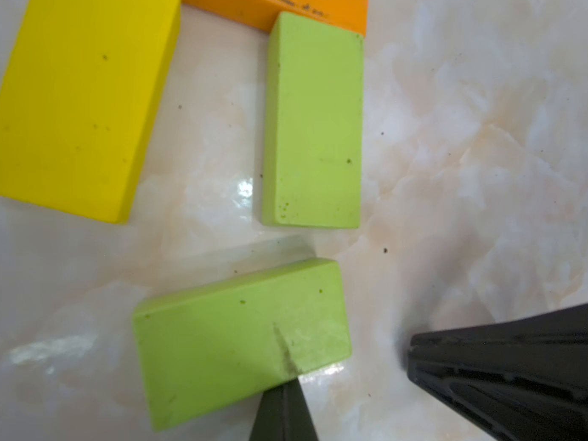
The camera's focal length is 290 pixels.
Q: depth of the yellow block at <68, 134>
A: approx. 66 mm
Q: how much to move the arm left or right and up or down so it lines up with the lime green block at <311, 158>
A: right by 8 mm, up by 67 mm
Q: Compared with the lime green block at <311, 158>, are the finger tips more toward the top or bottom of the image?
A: bottom
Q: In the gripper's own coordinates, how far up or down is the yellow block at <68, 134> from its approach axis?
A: up by 77 mm
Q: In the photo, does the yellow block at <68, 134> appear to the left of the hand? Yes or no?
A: yes
